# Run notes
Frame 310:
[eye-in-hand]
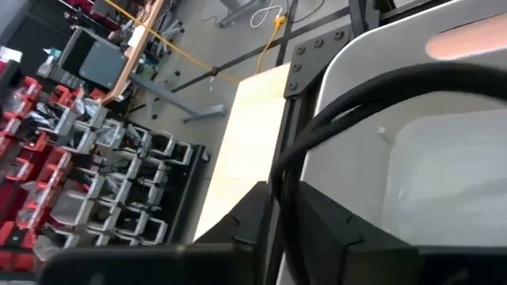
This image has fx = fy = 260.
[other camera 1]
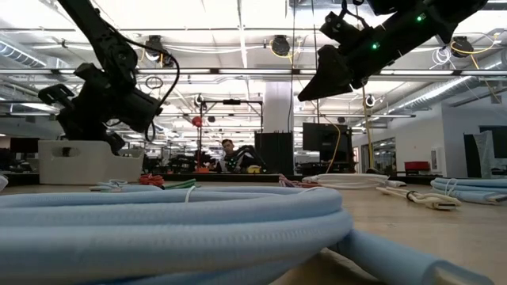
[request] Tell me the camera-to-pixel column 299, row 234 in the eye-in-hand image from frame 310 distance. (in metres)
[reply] Approximately 0.09 metres.
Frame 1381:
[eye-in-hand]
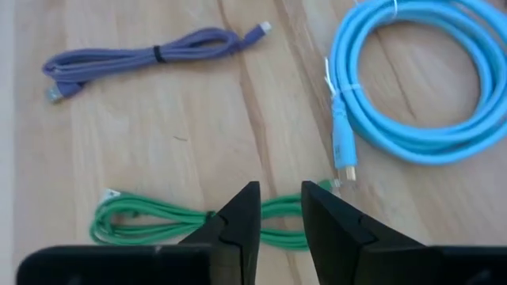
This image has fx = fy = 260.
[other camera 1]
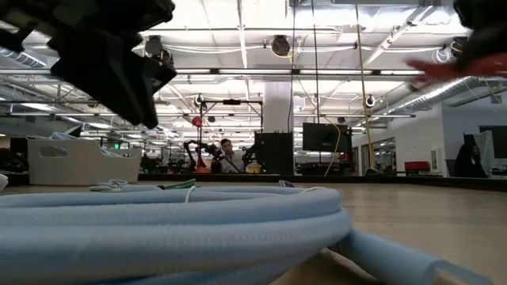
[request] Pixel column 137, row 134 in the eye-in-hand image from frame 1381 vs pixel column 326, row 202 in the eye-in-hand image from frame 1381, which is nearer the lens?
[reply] Pixel column 326, row 202 in the eye-in-hand image from frame 1381, by the look of it.
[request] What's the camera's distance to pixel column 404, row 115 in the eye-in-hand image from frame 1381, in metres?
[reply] Its depth is about 0.19 metres.
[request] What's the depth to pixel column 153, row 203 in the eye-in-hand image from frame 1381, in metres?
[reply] The camera is 0.18 metres from pixel column 153, row 203 in the eye-in-hand image from frame 1381.
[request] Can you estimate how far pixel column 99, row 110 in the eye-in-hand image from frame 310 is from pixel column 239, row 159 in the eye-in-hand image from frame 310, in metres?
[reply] 1.53 metres
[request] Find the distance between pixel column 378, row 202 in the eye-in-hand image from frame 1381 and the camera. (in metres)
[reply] 0.17 metres, roughly.
